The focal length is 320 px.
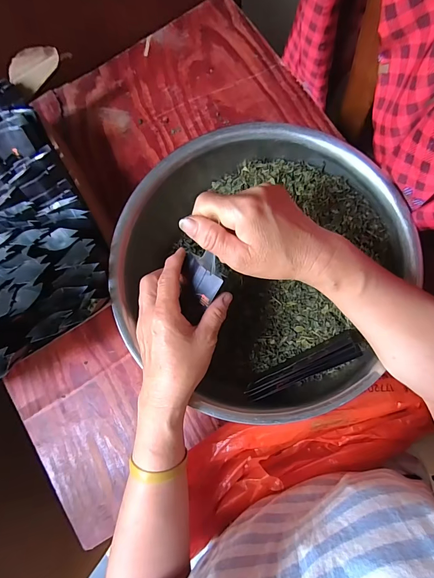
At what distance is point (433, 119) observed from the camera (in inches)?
10.55

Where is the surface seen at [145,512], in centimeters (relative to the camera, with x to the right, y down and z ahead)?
(-6.9, 21.8, 29.9)

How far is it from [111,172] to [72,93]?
0.153 metres

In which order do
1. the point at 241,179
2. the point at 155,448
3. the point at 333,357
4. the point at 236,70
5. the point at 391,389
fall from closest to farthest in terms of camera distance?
1. the point at 155,448
2. the point at 333,357
3. the point at 391,389
4. the point at 241,179
5. the point at 236,70

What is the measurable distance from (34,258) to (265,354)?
0.957 feet

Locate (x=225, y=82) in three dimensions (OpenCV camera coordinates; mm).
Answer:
(14, -322, 529)

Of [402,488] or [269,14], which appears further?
[269,14]

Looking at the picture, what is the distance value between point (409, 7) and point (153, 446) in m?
0.426

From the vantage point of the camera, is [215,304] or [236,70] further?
[236,70]

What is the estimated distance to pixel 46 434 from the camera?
442mm

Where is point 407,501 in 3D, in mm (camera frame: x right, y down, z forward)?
(145, 161, 227)

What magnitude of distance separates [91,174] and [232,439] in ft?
1.453

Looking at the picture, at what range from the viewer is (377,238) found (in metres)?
0.368

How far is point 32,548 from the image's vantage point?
58.8 cm

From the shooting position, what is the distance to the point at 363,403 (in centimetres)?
35.9

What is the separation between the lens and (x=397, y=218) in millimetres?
356

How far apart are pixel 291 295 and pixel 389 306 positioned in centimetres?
13.8

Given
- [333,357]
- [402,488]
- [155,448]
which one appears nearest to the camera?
[402,488]

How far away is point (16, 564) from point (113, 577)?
17.10 inches

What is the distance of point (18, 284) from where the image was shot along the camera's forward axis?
351 millimetres

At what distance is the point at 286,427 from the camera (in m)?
0.360

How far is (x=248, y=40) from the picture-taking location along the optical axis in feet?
1.765
